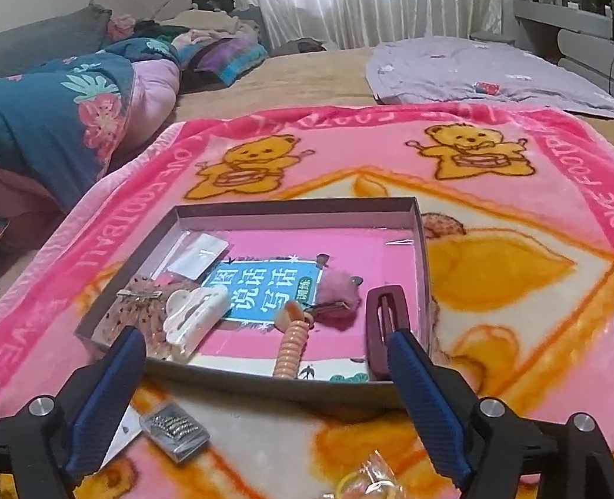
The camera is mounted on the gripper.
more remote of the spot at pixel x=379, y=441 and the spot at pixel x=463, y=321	The spot at pixel x=463, y=321.
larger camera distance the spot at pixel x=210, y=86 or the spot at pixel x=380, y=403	The spot at pixel x=210, y=86.
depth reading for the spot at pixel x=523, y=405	21.1 cm.
